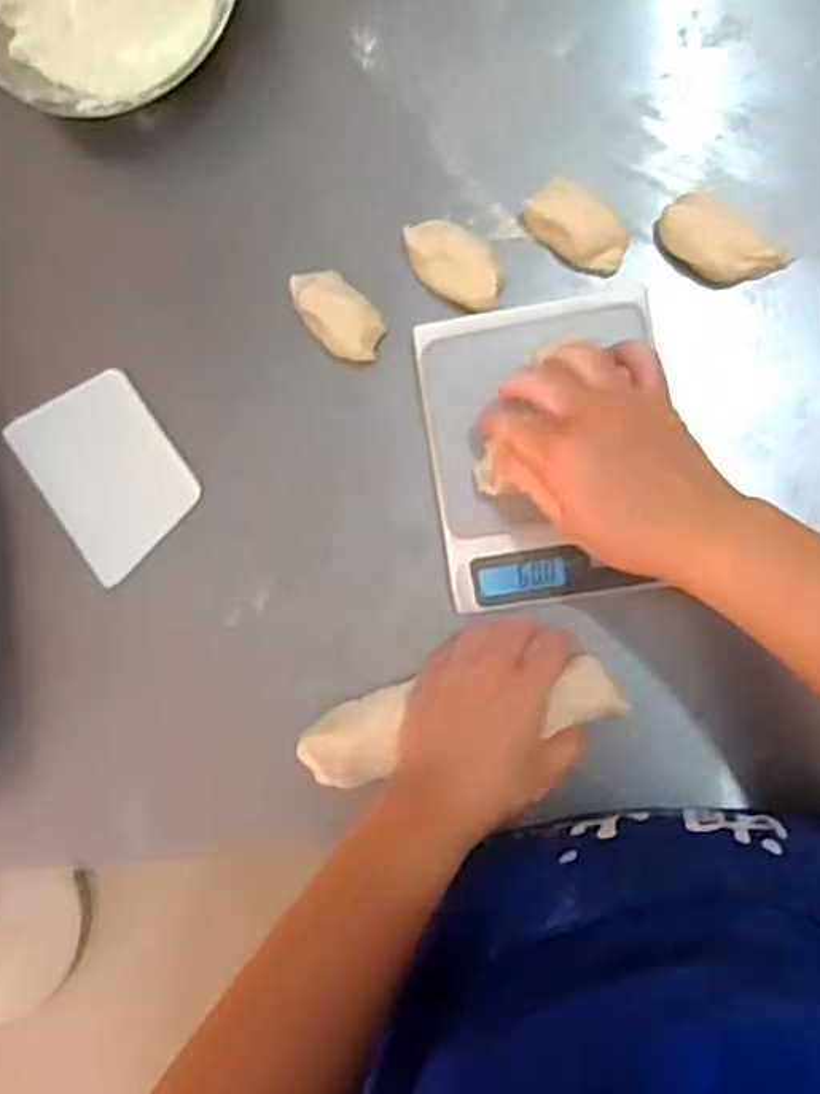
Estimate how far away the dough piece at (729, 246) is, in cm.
55.9
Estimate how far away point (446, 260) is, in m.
0.557
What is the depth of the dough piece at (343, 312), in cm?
57.6
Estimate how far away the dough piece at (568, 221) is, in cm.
56.5
